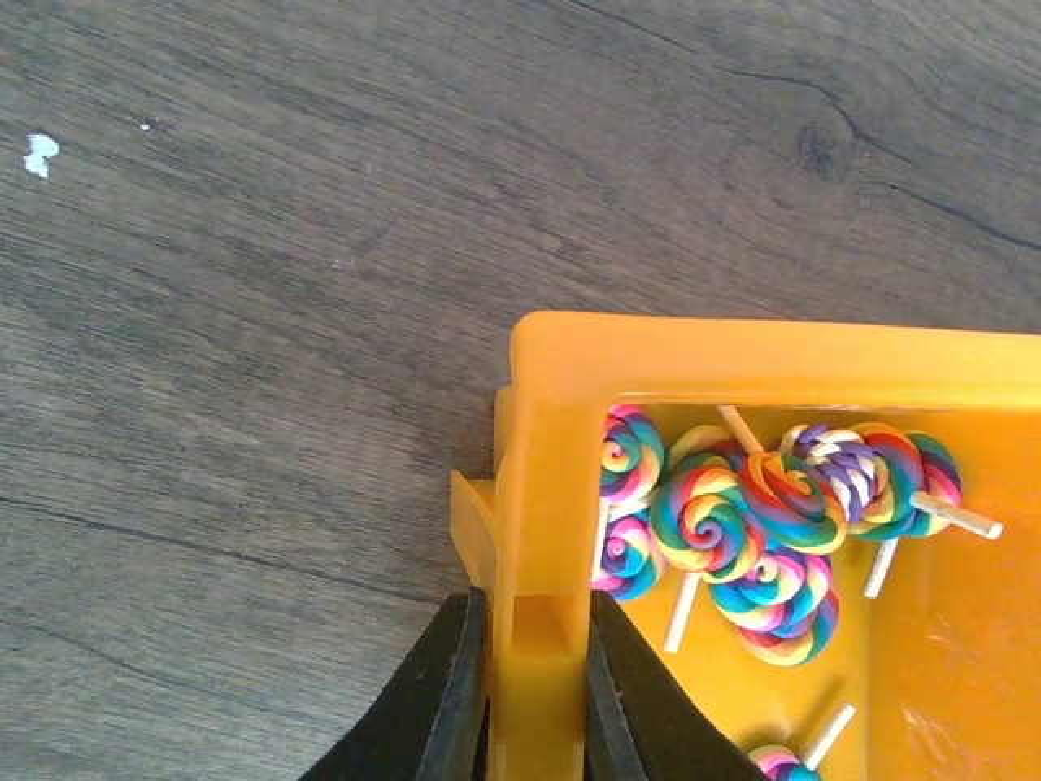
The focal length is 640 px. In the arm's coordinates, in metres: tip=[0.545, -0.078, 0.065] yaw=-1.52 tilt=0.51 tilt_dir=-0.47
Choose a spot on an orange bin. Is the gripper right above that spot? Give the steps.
Orange bin: at (934, 659)
Going straight down, the gripper lands at: (531, 628)
Offset right in the picture ~ 0.109 m
Offset up in the picture ~ -0.031 m
Picture right, in the arm's axes = (cos(yaw), sin(yaw)) = (cos(-1.52), sin(-1.52)) = (0.051, -0.999)
Picture up, in the arm's axes = (-sin(yaw), cos(yaw)) = (0.999, 0.051)
Move = offset right * picture right + offset up * picture up = 0.109 * (0.051, -0.999) + (-0.031) * (0.999, 0.051) = (-0.025, -0.110) m
Goal = tip + move = (0.545, -0.078) + (-0.025, -0.110) = (0.520, -0.188) m
Length of the move = sqrt((-0.025)**2 + (-0.110)**2) = 0.113 m
Lined up (within 0.02 m)? 0.113 >= 0.02, so no
